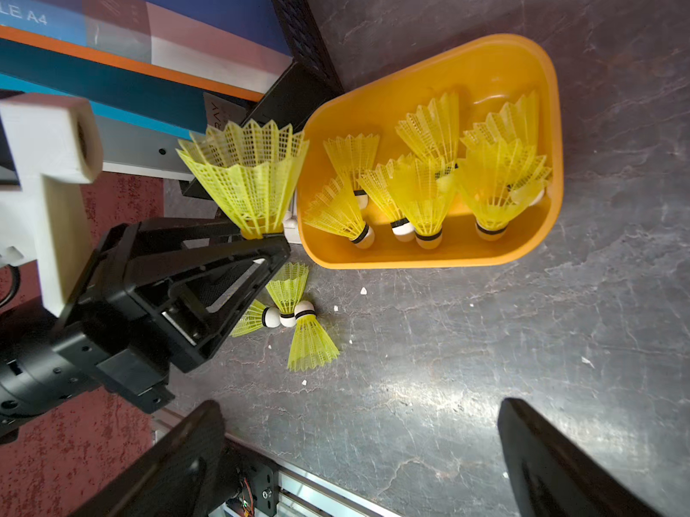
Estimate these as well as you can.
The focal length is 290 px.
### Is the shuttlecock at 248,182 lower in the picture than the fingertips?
no

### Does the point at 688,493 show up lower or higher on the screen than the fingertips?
lower

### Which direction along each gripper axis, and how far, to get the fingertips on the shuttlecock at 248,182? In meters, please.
left: 0.057; up: 0.053; forward: 0.082

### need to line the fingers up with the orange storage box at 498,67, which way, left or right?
right

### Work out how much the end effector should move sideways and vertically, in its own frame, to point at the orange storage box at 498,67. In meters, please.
right: 0.112; up: 0.109

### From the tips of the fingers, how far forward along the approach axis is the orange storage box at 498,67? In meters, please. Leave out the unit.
0.215

